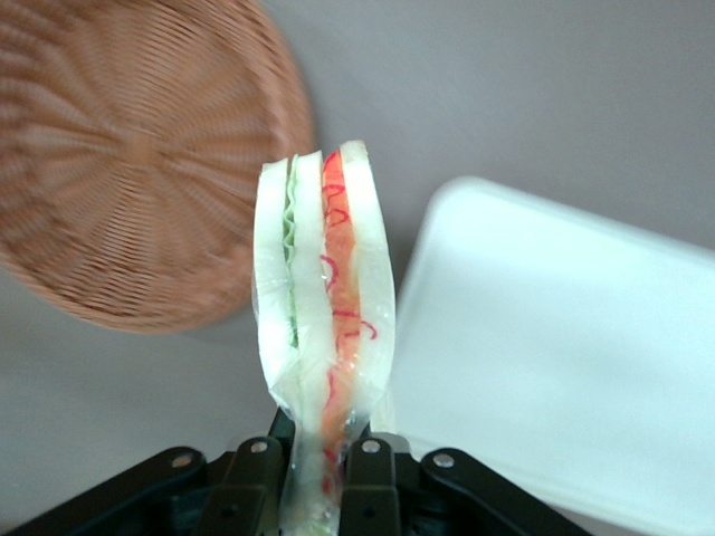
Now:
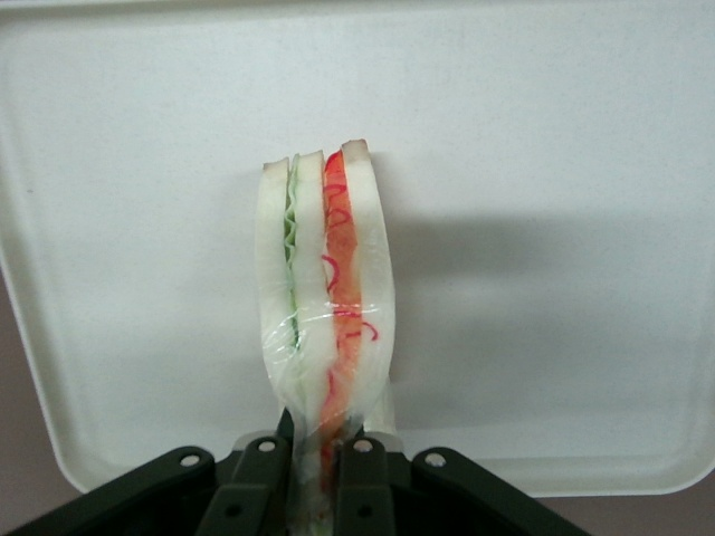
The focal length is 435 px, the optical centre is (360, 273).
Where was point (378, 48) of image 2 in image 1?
[652, 265]
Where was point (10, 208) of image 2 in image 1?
[412, 267]
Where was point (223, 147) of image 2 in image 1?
[547, 281]
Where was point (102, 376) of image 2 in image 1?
[405, 373]
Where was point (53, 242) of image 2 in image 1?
[423, 293]
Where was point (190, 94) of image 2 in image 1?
[544, 249]
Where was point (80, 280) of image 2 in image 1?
[426, 318]
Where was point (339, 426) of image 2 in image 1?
moved
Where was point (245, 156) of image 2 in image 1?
[555, 289]
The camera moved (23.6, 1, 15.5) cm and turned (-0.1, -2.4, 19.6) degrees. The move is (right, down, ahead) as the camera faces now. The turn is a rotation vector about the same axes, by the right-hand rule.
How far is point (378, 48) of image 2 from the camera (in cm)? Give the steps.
In image 1: (652, 265)
Lens distortion: small
Corrected for the turn = (652, 265) rotated by (0.1, 2.4, -19.6) degrees = (658, 161)
Shift in x = 658 − 378 = 280 px
Pixels from centre = 658 − 360 = 298 px
Depth = (focal length × move right − pixels from centre × move ahead) ÷ shift = (435 × 23.6 − 298 × 15.5) ÷ 280 = (10266 − 4619) ÷ 280 = 5647 ÷ 280 = 20.2 cm
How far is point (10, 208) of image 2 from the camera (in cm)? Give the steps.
In image 1: (412, 267)
Lens distortion: small
Corrected for the turn = (412, 267) rotated by (0.1, 2.4, -19.6) degrees = (425, 246)
Shift in x = 425 − 10 = 415 px
Pixels from centre = 425 − 360 = 65 px
Depth = (focal length × move right − pixels from centre × move ahead) ÷ shift = (435 × 23.6 − 65 × 15.5) ÷ 415 = (10266 − 1007.5) ÷ 415 = 9258.5 ÷ 415 = 22.3 cm
